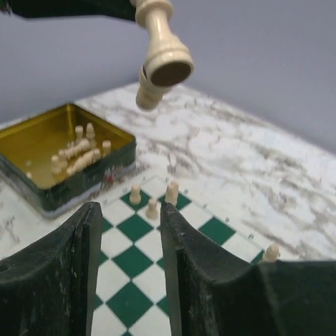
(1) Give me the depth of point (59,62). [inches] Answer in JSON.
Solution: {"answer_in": 25.6}
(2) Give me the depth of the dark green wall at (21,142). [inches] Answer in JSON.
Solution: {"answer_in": 19.6}
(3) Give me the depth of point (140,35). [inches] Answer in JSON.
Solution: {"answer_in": 30.1}
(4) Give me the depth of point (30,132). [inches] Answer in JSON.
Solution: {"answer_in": 19.9}
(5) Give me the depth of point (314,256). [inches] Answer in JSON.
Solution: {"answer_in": 15.4}
